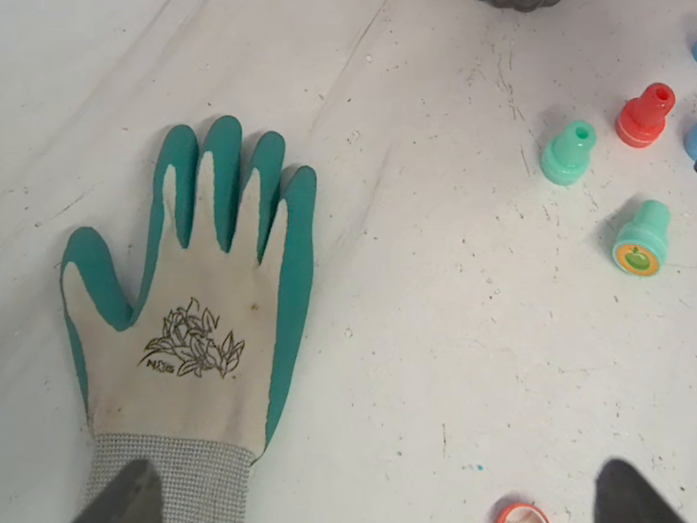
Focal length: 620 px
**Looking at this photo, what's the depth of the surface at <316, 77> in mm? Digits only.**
384

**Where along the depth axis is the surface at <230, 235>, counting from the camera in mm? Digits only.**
339

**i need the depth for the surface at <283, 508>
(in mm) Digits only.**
313

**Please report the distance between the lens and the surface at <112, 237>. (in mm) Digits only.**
350

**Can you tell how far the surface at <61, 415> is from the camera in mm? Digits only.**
323

